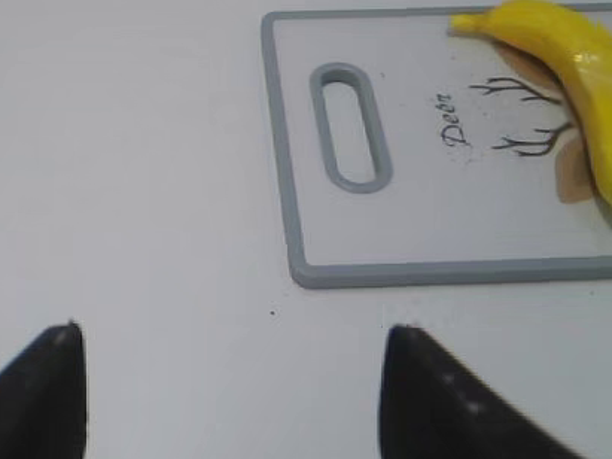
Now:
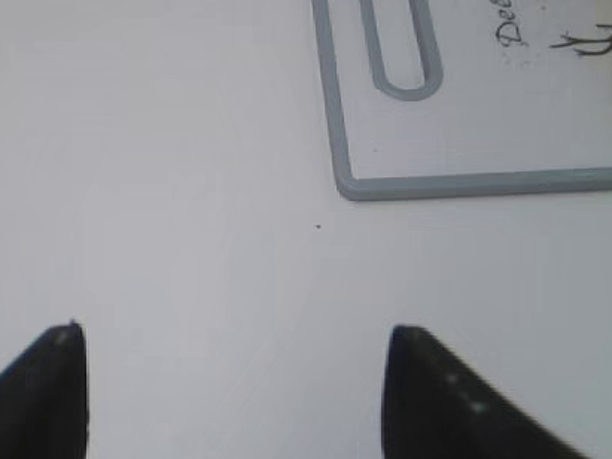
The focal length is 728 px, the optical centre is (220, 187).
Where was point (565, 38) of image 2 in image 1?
[506, 140]
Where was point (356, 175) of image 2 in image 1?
[310, 261]
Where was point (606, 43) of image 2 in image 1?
[545, 146]
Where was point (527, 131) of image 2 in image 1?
[474, 224]
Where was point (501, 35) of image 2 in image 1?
[446, 136]
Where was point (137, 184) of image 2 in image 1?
[93, 267]
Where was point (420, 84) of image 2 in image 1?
[371, 178]
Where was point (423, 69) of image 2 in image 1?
[374, 165]
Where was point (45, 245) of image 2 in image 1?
out of view
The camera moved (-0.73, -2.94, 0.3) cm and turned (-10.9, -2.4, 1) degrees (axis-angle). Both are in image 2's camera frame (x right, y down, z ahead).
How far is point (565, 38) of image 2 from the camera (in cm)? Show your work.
In image 1: (506, 140)
Lens distortion: small
With the camera's turn undone = (506, 140) rotated by (10.9, 2.4, -1) degrees = (550, -10)
Disparity in y = -10 - 38 = -48 px
Pixels from centre = -10 - 187 = -197 px
Depth = (focal length × move down - pixels from centre × move ahead) / disparity = (728 × (-2.94) - (-197) × 0.3) / (-48) = (-2140.32 - (-59.1)) / (-48) = -2081.22 / (-48) = 43.4 cm
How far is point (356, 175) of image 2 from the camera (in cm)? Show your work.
In image 1: (310, 261)
Lens distortion: small
With the camera's turn undone = (310, 261) rotated by (10.9, 2.4, -1) degrees = (341, 120)
Disparity in y = 120 - 175 = -55 px
Pixels from centre = 120 - 187 = -67 px
Depth = (focal length × move down - pixels from centre × move ahead) / disparity = (728 × (-2.94) - (-67) × 0.3) / (-55) = (-2140.32 - (-20.1)) / (-55) = -2120.22 / (-55) = 38.5 cm
